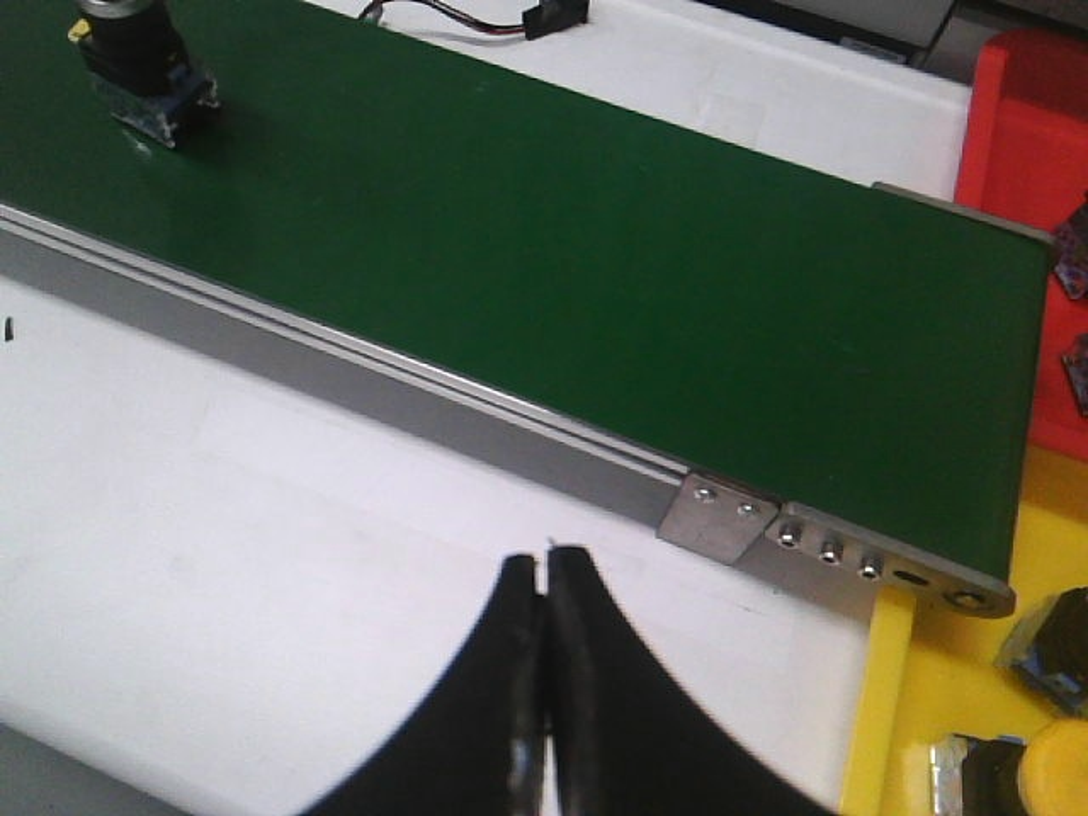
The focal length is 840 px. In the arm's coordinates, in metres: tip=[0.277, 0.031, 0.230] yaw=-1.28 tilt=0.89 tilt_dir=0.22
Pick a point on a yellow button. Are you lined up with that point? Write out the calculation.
Yellow button: at (1051, 777)
Where the gripper would land if lowered straight down: (514, 779)
Offset right in the picture ≈ 0.153 m
Offset up in the picture ≈ -0.008 m
Picture right, in the arm's axes = (cos(yaw), sin(yaw)) = (cos(-1.28), sin(-1.28)) = (0.287, -0.958)
Picture up, in the arm's axes = (-sin(yaw), cos(yaw)) = (0.958, 0.287)
Move = offset right × picture right + offset up × picture up = 0.153 × (0.287, -0.958) + (-0.008) × (0.958, 0.287) = (0.036, -0.149) m
New position = tip + move = (0.277, 0.031) + (0.036, -0.149) = (0.313, -0.118) m
Distance to move = √(0.036² + (-0.149)²) = 0.153 m
Lined up (within 0.02 m)? 0.153 ≥ 0.02, so no
